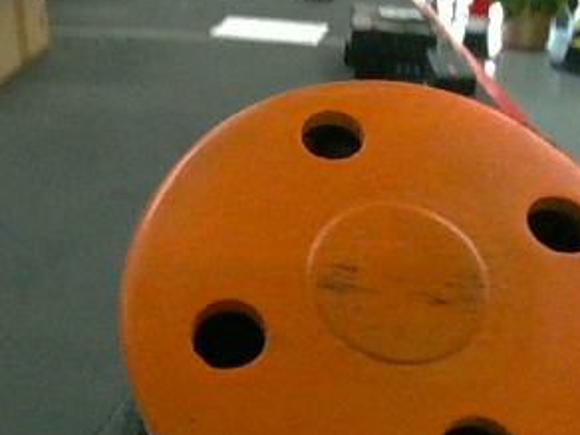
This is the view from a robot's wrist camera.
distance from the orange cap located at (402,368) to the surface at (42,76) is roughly 50 inches
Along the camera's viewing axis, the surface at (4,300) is 26 inches out.
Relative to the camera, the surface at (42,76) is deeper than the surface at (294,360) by 46 inches.
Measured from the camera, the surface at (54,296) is 26 inches away.
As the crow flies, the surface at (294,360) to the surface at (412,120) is 1 inch.
